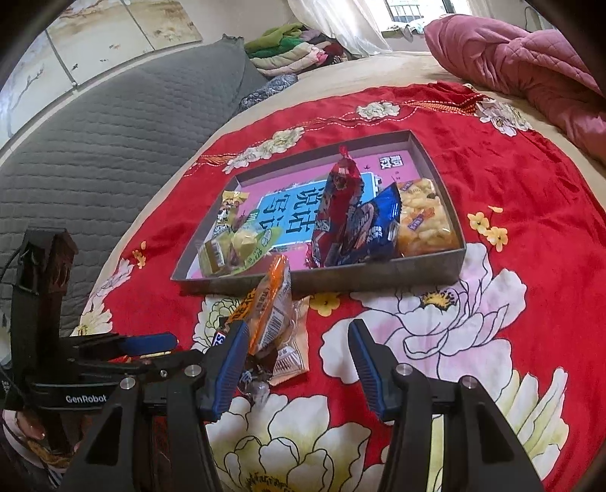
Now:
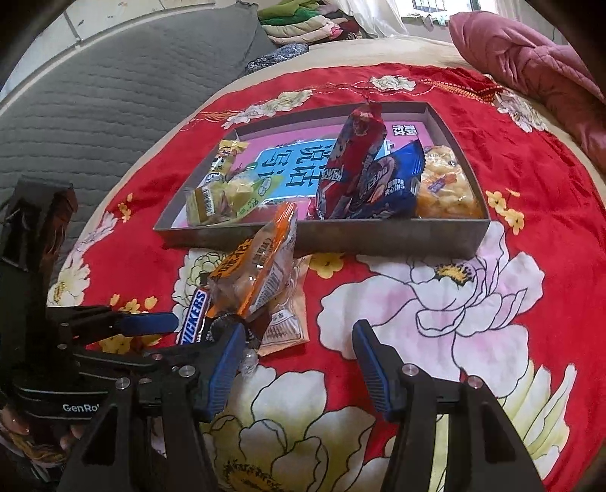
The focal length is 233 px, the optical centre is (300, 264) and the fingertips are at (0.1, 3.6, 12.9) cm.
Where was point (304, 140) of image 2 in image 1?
[300, 184]
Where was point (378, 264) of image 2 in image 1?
[369, 299]
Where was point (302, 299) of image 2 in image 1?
[304, 335]
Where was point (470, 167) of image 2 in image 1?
[448, 196]
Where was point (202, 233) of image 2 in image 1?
[215, 282]
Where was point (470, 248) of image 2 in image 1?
[452, 274]
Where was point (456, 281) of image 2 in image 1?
[440, 306]
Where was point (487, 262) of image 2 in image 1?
[469, 285]
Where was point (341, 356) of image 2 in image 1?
[341, 381]
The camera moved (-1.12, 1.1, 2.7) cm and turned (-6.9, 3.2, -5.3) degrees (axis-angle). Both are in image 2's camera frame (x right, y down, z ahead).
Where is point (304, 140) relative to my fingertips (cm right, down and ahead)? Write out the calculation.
Match in image 1: (300, 184)
Lens distortion: too large to triangulate
Depth ≈ 28.0 cm
Right of the camera ≈ 0.6 cm
Down from the camera ≈ -16.6 cm
Offset = (right, down, depth) - fingertips = (0.6, -16.6, 28.0) - (0.1, 3.6, 12.9) = (0.5, -20.2, 15.1) cm
Between the fingers? no
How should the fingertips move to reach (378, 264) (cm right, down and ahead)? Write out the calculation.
Match in image 1: (369, 299)
Lens distortion: small
With the camera's turn undone = (369, 299) rotated by (6.9, -3.2, 5.3) degrees = (352, 276)
Disparity in x = 352 - 378 = -26 px
Pixels from centre = 352 - 300 = 52 px
Depth = (focal length · move right - pixels from centre · move ahead) / disparity = (233 · (-1.12) - 52 · 2.7) / (-26) = (-260.96 - 140.4) / (-26) = -401.36 / (-26) = 15.4 cm
Right of the camera ≈ 5.4 cm
Down from the camera ≈ 0.0 cm
Offset = (right, down, depth) - fingertips = (5.4, 0.0, 15.4) - (0.1, 3.6, 12.9) = (5.3, -3.6, 2.5) cm
Between the fingers? no
